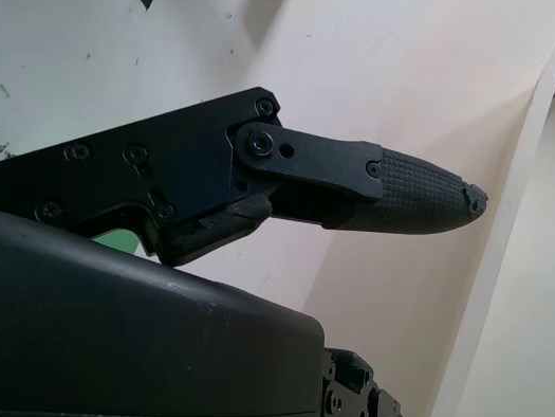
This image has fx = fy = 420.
- What's the depth of the spot at x=297, y=84 in this frame? (Unit: cm) A rough figure will do. Just the number.
= 35
- What depth would a depth sensor at the camera report for the spot at x=304, y=141? (Unit: cm) A rough figure will do. Just the number.
= 9
- Need the farther of the spot at x=48, y=89 and the spot at x=130, y=79 from the camera.
= spot at x=130, y=79
- Give the depth of the spot at x=88, y=59 relative to the camera. (Unit: cm) A rough figure will do. Just the number.
= 19
